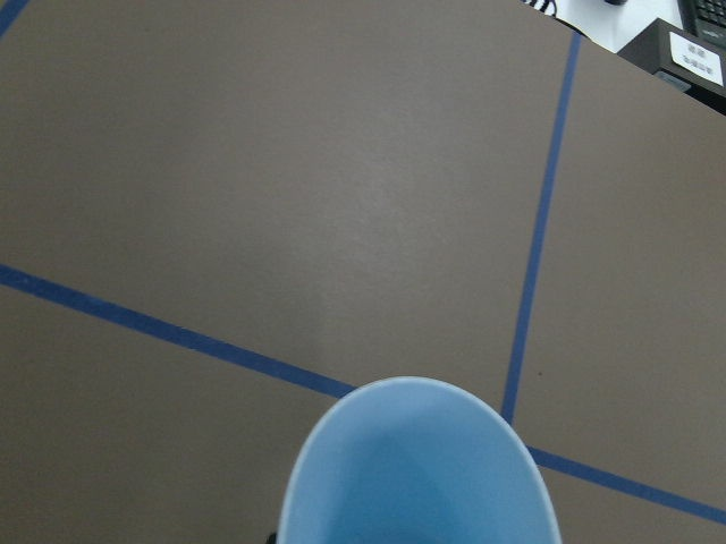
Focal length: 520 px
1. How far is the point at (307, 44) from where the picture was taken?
16.6 in
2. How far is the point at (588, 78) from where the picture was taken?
19.1 in
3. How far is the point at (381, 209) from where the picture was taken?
14.9 in
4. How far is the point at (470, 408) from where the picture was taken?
6.0 in
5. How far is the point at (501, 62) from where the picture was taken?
18.4 in
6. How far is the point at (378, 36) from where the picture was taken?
17.4 in
